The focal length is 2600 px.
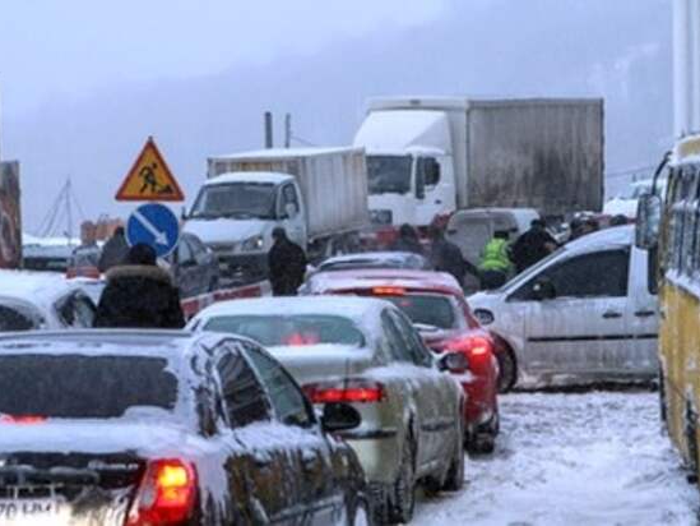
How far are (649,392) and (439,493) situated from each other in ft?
31.8

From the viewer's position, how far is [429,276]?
22313 mm

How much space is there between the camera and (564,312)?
27.5 meters

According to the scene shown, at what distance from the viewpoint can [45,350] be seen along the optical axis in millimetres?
10726

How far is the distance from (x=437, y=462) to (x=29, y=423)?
796cm

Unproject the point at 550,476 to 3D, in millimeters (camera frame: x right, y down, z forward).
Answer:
(1500, 1600, 19453)

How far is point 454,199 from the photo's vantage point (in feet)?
171

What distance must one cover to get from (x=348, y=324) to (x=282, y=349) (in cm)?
78

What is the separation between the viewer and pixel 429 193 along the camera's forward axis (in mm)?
50750

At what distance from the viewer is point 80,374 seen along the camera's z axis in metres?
10.4

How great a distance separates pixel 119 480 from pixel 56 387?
2.83 feet

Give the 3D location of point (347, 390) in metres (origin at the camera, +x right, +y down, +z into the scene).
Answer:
(-0.02, 0.75, 15.41)

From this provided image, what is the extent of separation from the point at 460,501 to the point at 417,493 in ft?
1.76

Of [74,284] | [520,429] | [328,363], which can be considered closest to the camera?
[328,363]

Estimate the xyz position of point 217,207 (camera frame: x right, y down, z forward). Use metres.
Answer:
(-2.24, -0.94, 43.94)

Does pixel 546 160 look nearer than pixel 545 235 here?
No

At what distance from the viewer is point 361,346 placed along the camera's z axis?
16.0 m

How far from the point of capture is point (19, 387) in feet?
34.1

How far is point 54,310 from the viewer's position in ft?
58.3

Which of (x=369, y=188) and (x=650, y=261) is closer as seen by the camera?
(x=650, y=261)

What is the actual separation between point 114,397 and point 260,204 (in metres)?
33.6

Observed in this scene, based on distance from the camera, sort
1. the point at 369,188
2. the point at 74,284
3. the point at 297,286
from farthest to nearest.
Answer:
the point at 369,188, the point at 297,286, the point at 74,284
